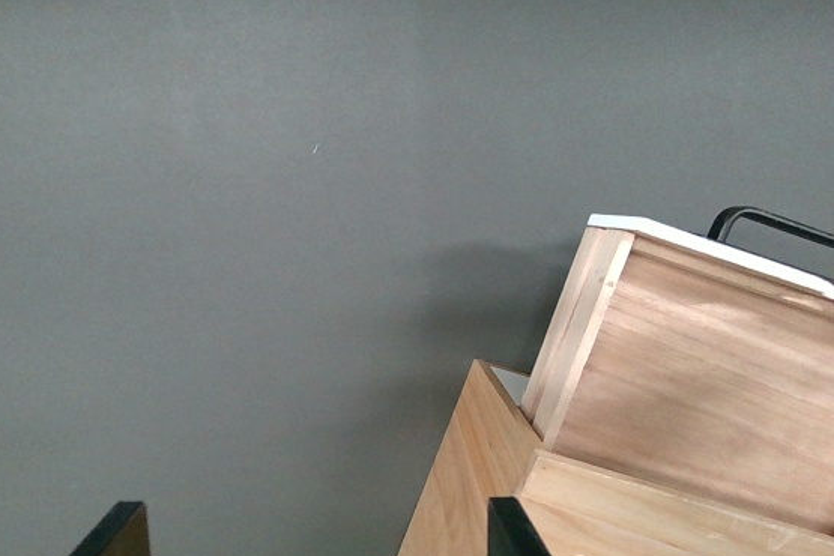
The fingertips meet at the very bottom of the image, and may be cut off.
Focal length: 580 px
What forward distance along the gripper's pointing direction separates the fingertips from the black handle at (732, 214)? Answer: 10.1 inches
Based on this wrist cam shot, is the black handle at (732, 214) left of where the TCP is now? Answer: no
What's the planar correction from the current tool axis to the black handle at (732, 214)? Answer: right: 10.8 inches, up: 4.5 inches
